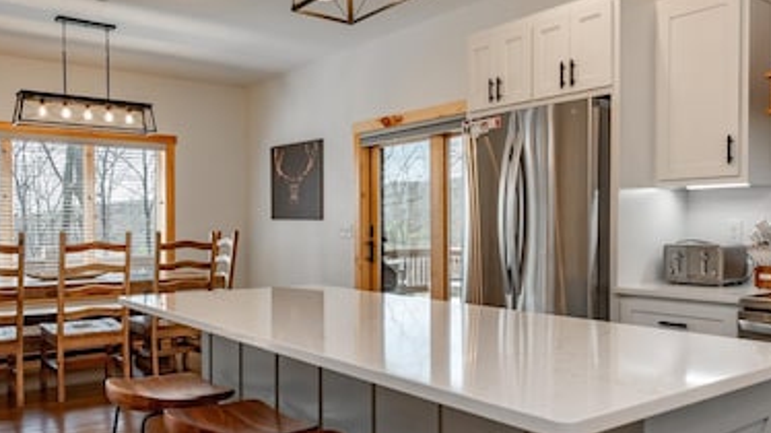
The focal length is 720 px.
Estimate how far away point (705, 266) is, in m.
3.21
